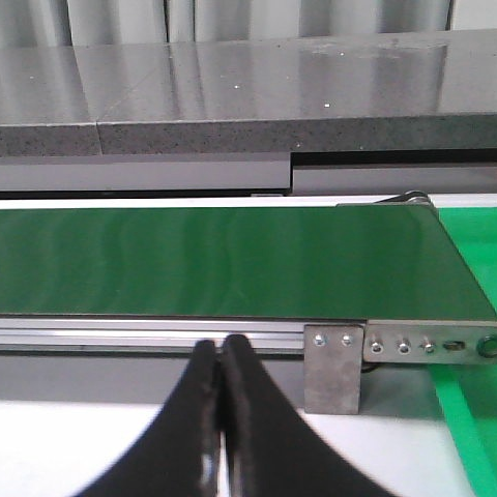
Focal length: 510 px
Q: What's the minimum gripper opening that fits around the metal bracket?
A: Just about 0.033 metres.
